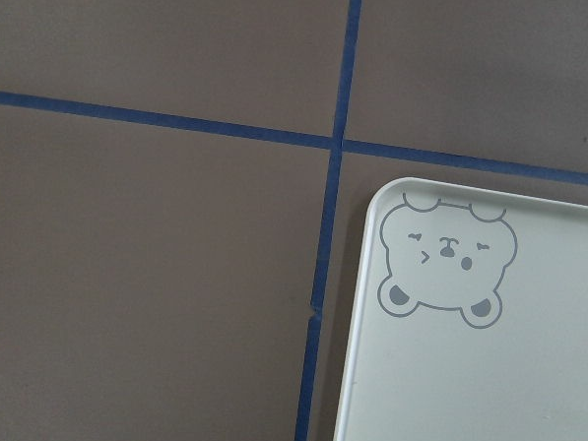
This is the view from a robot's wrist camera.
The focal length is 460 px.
Question: distance from camera to the spot at pixel (525, 295)? Round it.
Answer: 37 cm

Question: Distance of the spot at pixel (534, 85) from camera < 80 cm? (yes/no)
Answer: yes

Question: What's the spatial distance between the spot at pixel (525, 295) and the spot at pixel (415, 251)? Round it.
Answer: 10 cm

Question: Estimate depth: the spot at pixel (140, 260). Round it.
Answer: 36 cm

